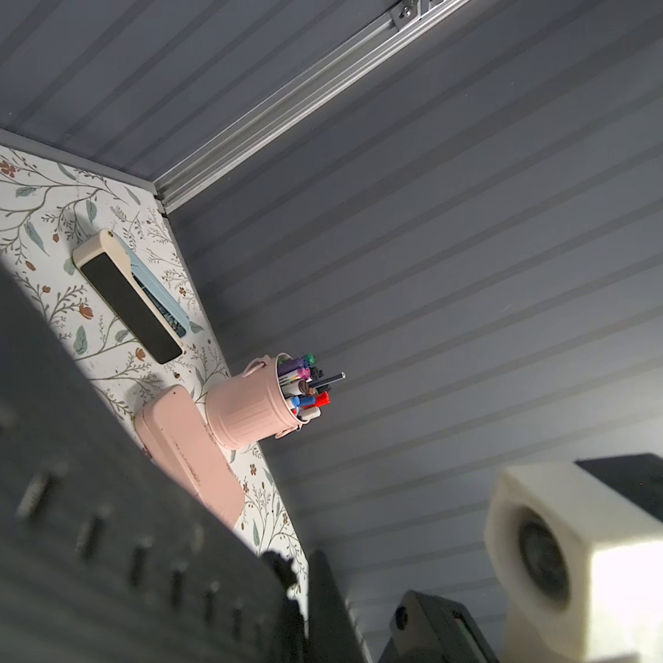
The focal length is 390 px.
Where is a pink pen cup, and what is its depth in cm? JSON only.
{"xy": [250, 415], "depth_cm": 49.6}
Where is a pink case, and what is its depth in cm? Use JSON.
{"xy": [173, 430], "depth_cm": 41.6}
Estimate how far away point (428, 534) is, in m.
0.614
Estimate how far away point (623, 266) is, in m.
0.489
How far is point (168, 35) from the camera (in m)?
0.401
